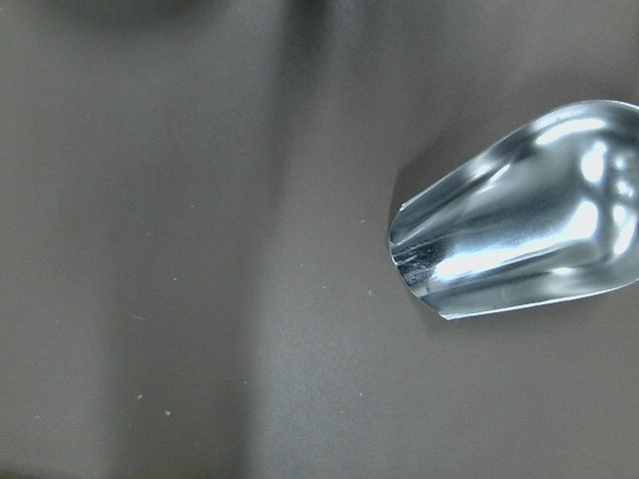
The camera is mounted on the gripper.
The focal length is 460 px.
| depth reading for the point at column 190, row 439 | 28 cm |
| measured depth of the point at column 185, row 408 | 28 cm |
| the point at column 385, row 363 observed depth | 28 cm |
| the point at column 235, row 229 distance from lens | 27 cm |
